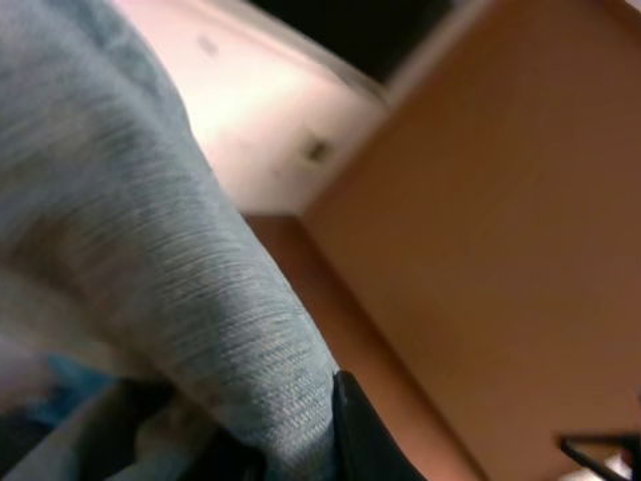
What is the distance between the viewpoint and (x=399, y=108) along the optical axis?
1.03 meters

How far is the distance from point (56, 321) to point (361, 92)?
0.90m

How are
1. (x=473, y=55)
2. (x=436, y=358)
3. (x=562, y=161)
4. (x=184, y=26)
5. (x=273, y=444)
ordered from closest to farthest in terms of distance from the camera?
(x=273, y=444) → (x=184, y=26) → (x=562, y=161) → (x=473, y=55) → (x=436, y=358)

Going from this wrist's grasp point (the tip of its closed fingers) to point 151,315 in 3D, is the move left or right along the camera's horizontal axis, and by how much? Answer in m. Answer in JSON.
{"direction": "left", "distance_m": 0.026}

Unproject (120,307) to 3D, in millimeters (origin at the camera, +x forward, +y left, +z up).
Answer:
(77, 36, -12)

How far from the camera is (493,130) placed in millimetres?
923

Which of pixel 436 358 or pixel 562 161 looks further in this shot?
pixel 436 358

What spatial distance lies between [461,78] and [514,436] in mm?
782

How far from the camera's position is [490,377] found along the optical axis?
958 mm

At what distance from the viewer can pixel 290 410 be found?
0.230 ft

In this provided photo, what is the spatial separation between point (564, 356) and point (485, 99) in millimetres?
552

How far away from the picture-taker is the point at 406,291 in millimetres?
1051

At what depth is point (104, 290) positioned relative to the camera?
0.08 meters

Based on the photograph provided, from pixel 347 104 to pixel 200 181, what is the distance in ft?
2.87

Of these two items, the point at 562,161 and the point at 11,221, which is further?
the point at 562,161

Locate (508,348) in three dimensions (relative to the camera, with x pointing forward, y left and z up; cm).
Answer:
(93.5, -40.0, -23.0)

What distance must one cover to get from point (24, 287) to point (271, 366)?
0.184 ft

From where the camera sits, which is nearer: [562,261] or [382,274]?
[562,261]

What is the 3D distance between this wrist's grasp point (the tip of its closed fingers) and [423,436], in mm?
914

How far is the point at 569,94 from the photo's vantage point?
849 mm

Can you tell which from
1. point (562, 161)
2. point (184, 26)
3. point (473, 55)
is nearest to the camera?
point (184, 26)

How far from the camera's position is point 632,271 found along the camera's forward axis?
2.672 ft

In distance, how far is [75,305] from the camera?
0.08 meters

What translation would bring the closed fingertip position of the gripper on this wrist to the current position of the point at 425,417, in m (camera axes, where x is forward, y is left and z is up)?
(0.862, -0.234, -0.356)

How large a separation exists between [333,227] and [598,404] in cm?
68.8

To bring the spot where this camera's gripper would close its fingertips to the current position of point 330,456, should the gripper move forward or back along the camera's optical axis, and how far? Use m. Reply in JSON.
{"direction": "back", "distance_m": 0.024}

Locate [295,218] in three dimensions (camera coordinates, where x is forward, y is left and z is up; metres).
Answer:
(1.199, 0.069, 0.060)
